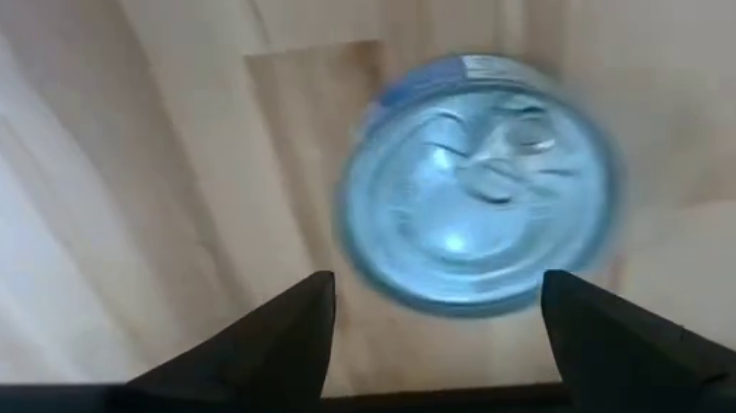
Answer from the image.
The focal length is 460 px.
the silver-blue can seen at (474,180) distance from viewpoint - 15.2 cm.
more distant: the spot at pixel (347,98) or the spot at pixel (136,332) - The spot at pixel (136,332).
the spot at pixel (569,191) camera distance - 15.1 cm.
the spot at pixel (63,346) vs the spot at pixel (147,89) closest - The spot at pixel (147,89).
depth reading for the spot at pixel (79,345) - 23.7 cm.
